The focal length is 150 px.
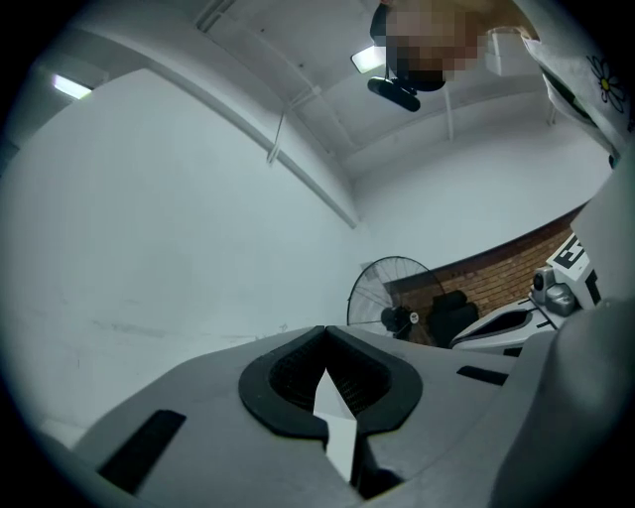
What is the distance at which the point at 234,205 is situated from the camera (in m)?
0.580

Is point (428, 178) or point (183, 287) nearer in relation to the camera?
point (183, 287)

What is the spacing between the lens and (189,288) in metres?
0.356

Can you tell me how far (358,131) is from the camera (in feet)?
5.386

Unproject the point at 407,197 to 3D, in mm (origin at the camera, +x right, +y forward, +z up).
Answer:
(1077, 1627, 688)

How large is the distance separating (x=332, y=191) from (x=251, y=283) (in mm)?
1212

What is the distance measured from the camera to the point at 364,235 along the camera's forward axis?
1811 mm

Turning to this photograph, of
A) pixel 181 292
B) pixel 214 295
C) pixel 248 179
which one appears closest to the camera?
pixel 181 292

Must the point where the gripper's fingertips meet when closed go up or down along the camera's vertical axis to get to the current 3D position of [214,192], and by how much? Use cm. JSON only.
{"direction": "up", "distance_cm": 30.1}

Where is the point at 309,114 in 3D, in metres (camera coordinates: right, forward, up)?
(-0.126, 1.426, 1.689)

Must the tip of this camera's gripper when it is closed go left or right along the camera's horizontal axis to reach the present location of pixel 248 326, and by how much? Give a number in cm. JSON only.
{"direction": "left", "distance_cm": 25.8}

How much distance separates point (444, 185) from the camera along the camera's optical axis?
138.1 centimetres

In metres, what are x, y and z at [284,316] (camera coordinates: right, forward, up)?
(-0.153, 0.614, -0.270)

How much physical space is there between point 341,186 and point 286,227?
126.8 cm

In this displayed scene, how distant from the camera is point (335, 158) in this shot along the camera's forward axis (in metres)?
1.922

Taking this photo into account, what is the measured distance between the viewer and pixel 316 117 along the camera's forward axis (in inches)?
57.73

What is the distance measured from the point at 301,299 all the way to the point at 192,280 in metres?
0.487

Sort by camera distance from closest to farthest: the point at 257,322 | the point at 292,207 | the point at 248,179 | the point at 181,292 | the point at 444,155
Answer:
the point at 181,292 → the point at 257,322 → the point at 248,179 → the point at 292,207 → the point at 444,155

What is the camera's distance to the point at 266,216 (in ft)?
2.358

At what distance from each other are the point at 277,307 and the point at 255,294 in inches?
4.52

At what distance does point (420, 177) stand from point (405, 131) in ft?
2.154

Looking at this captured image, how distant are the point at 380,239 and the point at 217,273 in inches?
65.02

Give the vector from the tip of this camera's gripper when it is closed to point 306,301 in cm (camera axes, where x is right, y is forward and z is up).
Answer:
(-7.8, 64.7, -19.3)

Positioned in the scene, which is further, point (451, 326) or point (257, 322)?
point (451, 326)

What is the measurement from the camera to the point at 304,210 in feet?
3.382

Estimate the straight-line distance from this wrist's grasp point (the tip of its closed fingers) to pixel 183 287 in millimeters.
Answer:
468

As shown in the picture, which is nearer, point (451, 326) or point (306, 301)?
point (306, 301)
